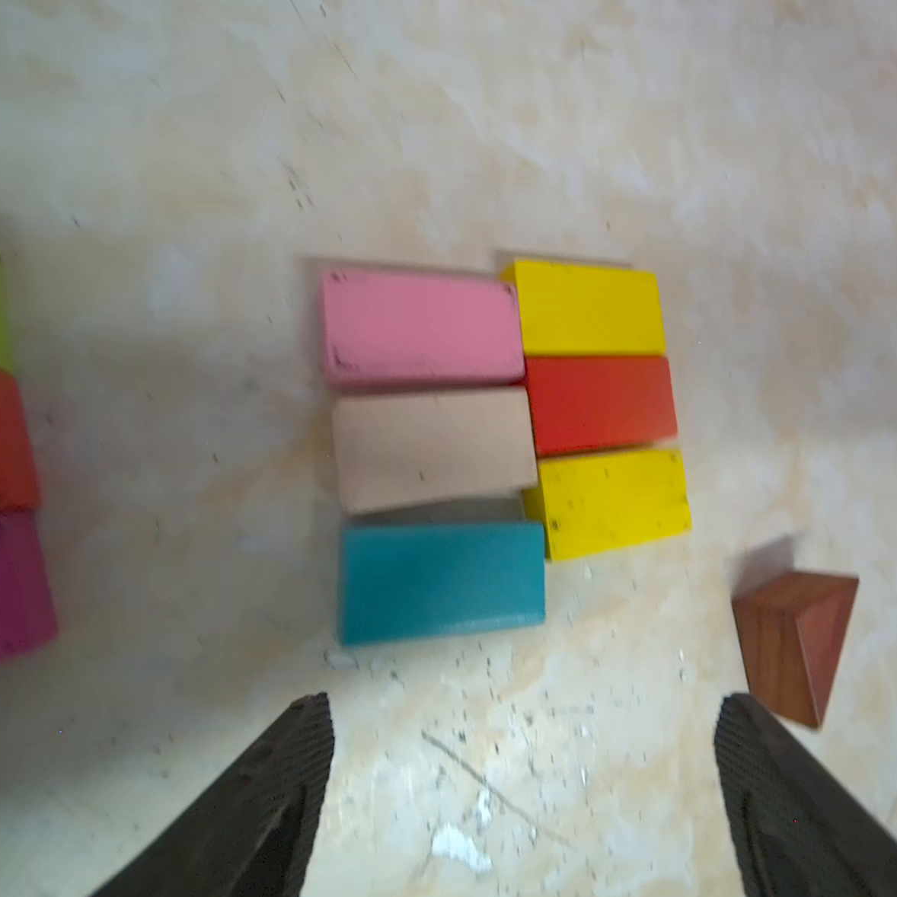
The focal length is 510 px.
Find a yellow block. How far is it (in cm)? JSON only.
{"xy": [606, 499], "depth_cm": 17.4}
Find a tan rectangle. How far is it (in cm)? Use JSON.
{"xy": [423, 448], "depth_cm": 14.8}
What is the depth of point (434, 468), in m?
0.149
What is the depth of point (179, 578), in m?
0.132
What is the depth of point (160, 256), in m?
0.137
